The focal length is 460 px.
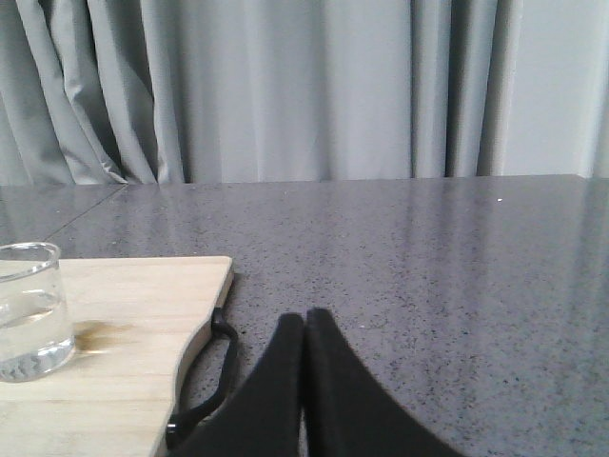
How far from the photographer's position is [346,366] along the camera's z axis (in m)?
0.09

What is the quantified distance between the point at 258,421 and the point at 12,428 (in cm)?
20.5

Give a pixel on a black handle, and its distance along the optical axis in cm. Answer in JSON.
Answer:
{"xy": [232, 356], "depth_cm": 27.3}

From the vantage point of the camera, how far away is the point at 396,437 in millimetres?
65

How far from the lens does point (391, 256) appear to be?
0.44m

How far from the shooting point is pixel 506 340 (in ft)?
1.00

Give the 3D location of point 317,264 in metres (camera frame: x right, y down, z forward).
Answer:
(0.008, 0.041, 0.424)

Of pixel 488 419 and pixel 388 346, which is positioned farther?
pixel 388 346

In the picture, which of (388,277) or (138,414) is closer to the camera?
(138,414)

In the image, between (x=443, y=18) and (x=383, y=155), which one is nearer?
(x=443, y=18)

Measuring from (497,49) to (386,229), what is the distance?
1.147 feet

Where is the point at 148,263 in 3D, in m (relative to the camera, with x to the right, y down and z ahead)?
(-0.133, 0.037, 0.389)

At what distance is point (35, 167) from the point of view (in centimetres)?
70.3

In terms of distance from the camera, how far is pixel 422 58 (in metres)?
0.65

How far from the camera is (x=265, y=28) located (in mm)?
637

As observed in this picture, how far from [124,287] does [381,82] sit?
0.46 meters

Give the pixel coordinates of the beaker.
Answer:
[30, 310]

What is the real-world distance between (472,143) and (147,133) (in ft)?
1.58

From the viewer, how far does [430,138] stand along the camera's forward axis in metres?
0.69
